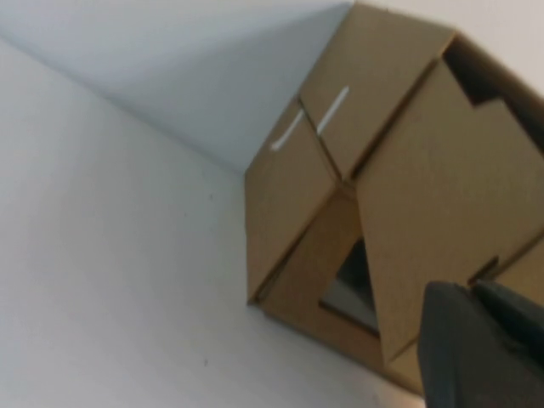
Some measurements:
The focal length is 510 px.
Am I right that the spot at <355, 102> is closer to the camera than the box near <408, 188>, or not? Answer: No
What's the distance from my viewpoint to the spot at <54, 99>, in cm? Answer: 62.3 centimeters
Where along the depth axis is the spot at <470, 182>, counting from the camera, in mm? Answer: 305 millimeters
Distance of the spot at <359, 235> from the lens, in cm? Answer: 45.3 centimeters
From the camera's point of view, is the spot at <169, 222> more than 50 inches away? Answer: No
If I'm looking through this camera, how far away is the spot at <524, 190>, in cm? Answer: 26.5 centimeters
